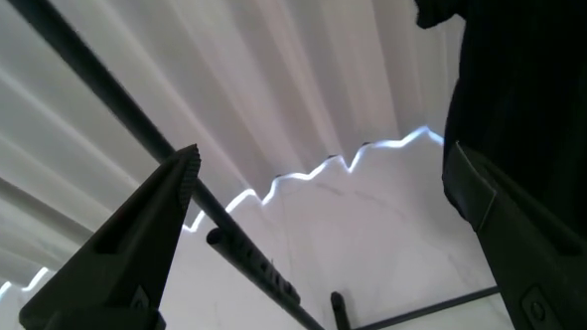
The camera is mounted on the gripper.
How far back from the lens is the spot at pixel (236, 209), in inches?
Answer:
Roughly 52.5 inches.
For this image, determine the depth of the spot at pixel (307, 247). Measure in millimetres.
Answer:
Roughly 1168 millimetres.
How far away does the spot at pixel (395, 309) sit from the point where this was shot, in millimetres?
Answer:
Roughly 941 millimetres.
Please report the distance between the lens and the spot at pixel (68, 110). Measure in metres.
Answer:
Roughly 0.897 metres.
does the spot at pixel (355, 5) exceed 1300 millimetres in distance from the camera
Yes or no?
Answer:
No.
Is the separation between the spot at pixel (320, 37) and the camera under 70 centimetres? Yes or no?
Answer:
No.
